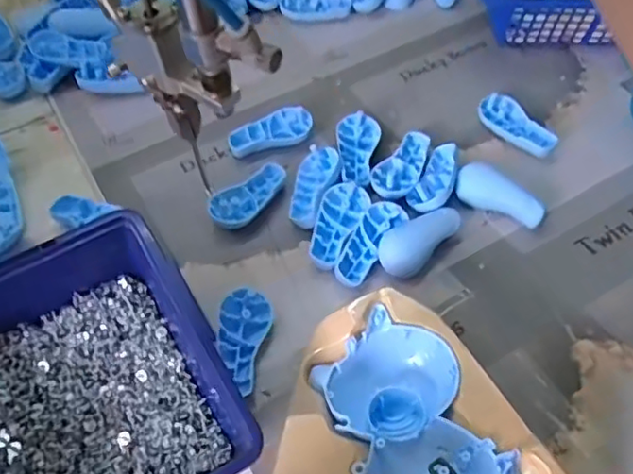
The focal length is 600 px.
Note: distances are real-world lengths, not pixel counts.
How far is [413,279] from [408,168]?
0.093 metres

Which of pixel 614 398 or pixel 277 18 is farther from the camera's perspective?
pixel 277 18

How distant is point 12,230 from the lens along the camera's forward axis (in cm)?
42.5

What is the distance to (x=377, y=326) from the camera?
346 millimetres

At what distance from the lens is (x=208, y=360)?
320 mm

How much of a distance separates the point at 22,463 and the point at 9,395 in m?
0.038

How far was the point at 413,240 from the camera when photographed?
419mm

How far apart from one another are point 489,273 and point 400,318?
105 millimetres

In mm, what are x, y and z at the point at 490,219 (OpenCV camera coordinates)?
(128, -13, 445)

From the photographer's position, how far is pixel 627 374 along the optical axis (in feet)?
1.210

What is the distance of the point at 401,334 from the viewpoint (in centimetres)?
34.4

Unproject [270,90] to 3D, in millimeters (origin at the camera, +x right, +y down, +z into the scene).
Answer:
(-40, -130, 533)

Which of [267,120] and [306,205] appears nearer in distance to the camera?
[306,205]

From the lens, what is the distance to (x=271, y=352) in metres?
0.396

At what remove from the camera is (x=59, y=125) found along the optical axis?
505 millimetres

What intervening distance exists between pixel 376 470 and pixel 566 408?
0.431 ft

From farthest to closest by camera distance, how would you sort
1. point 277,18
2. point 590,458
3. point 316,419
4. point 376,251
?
point 277,18, point 376,251, point 590,458, point 316,419

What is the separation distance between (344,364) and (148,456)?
119mm

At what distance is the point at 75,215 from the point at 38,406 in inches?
5.90

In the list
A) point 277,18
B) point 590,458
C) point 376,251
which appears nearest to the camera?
point 590,458

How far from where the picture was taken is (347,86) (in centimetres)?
53.2

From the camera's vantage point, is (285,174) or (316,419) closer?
(316,419)

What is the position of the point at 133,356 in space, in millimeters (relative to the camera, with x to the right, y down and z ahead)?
(-108, 71, 358)
